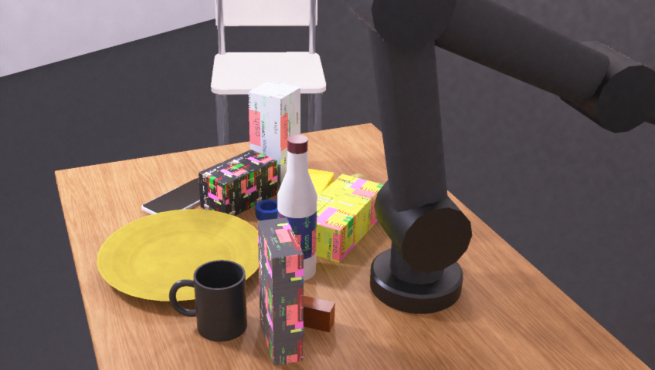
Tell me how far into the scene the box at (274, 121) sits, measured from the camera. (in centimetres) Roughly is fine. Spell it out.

one hundred forty centimetres

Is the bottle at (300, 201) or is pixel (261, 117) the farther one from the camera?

pixel (261, 117)

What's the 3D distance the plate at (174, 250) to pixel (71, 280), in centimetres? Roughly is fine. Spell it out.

one hundred forty-five centimetres

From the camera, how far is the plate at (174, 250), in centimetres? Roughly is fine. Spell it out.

one hundred twenty-five centimetres

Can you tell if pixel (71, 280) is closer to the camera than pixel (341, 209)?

no

